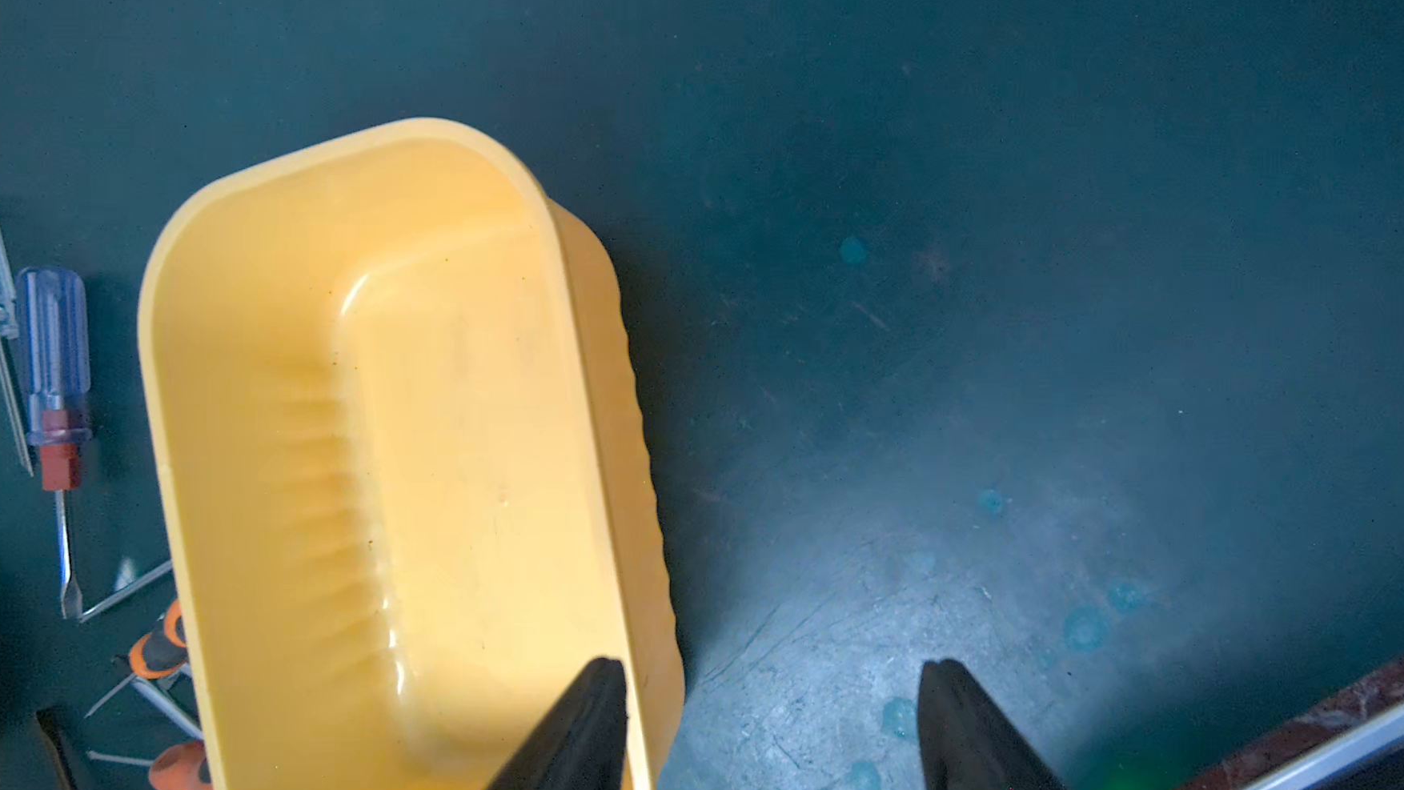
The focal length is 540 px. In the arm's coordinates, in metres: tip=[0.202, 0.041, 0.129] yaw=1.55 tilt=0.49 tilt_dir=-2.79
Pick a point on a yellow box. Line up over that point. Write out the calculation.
Yellow box: at (405, 483)
Spot straight below the gripper: (821, 524)
Gap right in the image ≈ -0.191 m
Gap up in the image ≈ 0.009 m
Image right, in the arm's axes = (cos(yaw), sin(yaw)) = (cos(1.55), sin(1.55)) = (0.021, 1.000)
Image up, in the arm's axes = (-sin(yaw), cos(yaw)) = (-1.000, 0.021)
Move = gap right * image right + gap up * image up = -0.191 * (0.021, 1.000) + 0.009 * (-1.000, 0.021) = (-0.013, -0.191) m
Goal = tip + move = (0.202, 0.041) + (-0.013, -0.191) = (0.189, -0.150) m
Distance to move = sqrt((-0.013)^2 + (-0.191)^2) = 0.191 m
Already lined up (within 0.02 m)? 0.191 >= 0.02, so no
